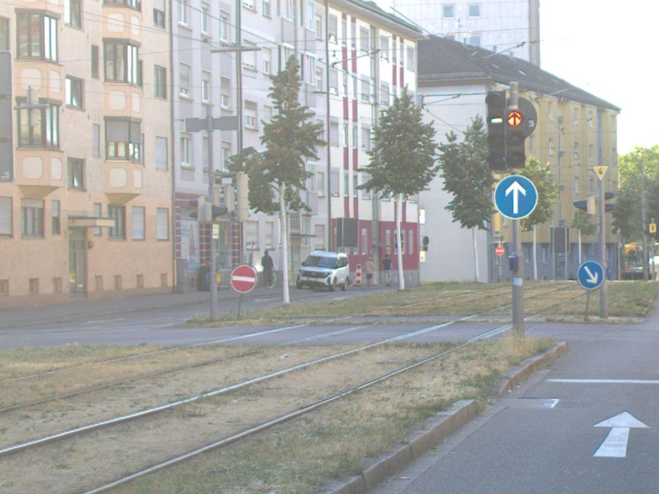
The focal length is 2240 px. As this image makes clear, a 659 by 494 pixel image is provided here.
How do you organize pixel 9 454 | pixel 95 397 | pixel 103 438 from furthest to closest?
1. pixel 95 397
2. pixel 103 438
3. pixel 9 454

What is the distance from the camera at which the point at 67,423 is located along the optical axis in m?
20.1

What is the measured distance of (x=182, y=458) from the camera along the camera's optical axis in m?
16.4

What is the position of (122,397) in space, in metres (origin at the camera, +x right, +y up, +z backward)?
(-2.21, -1.60, -24.05)

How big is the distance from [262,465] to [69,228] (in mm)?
59932

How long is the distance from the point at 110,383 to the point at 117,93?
178 ft

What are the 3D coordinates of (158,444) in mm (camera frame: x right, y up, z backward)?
(-1349, -1545, -17667)

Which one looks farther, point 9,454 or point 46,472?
point 9,454

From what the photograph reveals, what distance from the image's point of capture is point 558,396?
2411 centimetres

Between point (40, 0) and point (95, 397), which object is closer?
point (95, 397)

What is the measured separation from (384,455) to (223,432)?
3.95 m

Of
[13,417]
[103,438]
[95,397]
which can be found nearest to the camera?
[103,438]

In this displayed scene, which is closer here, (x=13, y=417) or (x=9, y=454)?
(x=9, y=454)

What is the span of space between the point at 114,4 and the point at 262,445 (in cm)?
6367

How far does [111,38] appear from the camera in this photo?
79142 millimetres

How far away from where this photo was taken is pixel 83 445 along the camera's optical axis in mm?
17341

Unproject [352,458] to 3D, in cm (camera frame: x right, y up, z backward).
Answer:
(15, -139, -1483)

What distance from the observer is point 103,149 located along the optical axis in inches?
3062

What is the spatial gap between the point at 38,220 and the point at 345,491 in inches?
2311

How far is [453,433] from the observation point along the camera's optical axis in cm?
1777

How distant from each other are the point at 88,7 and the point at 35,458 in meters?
60.9

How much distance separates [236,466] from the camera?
15.2 m

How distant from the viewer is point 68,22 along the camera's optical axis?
7157cm
